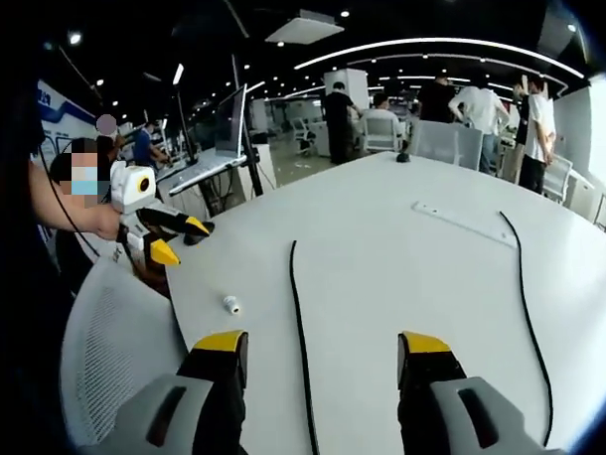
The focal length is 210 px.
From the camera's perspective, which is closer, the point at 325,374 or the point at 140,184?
the point at 325,374

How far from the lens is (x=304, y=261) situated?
0.387 m

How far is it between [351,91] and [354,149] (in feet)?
8.340

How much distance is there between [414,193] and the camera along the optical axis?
0.577 m

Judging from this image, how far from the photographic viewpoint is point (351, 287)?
1.030 ft

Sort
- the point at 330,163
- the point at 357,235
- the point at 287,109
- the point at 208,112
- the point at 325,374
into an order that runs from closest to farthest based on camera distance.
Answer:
the point at 325,374, the point at 357,235, the point at 330,163, the point at 208,112, the point at 287,109

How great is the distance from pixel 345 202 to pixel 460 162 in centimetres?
83.0

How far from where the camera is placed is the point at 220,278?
378 mm

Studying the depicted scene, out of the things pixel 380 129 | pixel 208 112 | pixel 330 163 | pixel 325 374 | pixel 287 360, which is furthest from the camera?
pixel 208 112

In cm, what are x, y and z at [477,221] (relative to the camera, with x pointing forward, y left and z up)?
(39.9, -44.0, 2.0)

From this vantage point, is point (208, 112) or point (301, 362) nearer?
point (301, 362)

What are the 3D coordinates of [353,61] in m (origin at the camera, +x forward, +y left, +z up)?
(4.276, -1.270, 4.554)

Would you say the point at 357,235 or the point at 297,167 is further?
the point at 297,167

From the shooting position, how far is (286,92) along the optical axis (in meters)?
5.066

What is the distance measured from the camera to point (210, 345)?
83 millimetres

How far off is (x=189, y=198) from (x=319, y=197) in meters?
1.521

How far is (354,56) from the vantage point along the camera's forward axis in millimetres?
4021

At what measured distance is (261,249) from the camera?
17.38 inches

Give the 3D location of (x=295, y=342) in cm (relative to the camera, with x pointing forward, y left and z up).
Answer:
(24.6, 1.2, -15.0)

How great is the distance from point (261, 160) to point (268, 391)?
2.062 metres

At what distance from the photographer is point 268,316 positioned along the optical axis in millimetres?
290

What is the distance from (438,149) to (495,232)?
0.843m

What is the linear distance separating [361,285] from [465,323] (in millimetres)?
177
